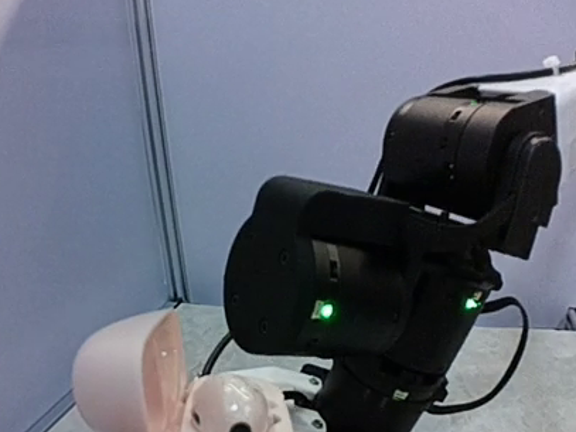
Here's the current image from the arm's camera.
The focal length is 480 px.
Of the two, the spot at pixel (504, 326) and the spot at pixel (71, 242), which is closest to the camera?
spot at pixel (71, 242)
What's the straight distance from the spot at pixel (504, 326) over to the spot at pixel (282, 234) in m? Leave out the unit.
0.734
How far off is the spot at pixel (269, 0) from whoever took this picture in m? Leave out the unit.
0.735
